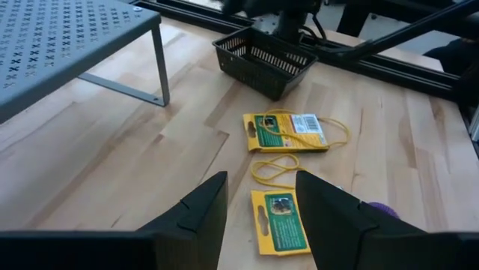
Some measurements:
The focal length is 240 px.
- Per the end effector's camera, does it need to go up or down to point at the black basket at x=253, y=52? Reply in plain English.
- Up, in its own frame.
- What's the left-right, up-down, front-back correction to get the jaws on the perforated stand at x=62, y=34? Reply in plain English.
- Move 18cm left, 7cm up and 15cm forward.
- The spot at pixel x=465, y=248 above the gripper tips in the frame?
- No.
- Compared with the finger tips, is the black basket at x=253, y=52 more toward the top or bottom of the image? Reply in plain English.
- The black basket at x=253, y=52 is nearer the top of the image than the finger tips.
